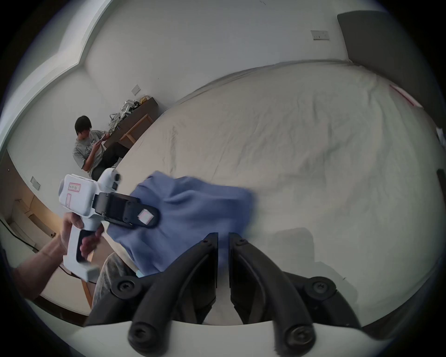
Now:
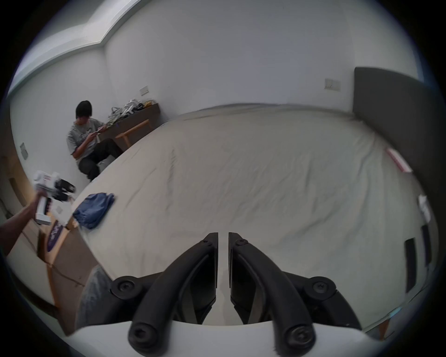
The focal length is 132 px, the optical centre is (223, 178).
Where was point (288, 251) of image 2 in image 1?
[311, 182]
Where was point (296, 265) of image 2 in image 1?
[325, 198]
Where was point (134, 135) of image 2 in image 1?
[137, 132]
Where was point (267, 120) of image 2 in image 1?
[262, 78]
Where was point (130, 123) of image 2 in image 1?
[130, 122]
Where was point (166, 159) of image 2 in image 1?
[168, 136]
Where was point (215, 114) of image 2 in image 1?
[210, 88]
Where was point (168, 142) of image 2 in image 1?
[168, 124]
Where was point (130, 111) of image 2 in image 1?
[127, 111]
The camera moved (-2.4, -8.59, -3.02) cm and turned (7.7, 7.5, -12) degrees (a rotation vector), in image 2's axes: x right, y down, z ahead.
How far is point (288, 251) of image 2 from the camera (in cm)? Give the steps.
Match in image 1: (311, 182)
Lens distortion: too large to triangulate
Depth ≈ 20.6 cm
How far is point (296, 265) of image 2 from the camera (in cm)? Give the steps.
Match in image 1: (325, 198)
Lens distortion: too large to triangulate
Depth ≈ 18.2 cm
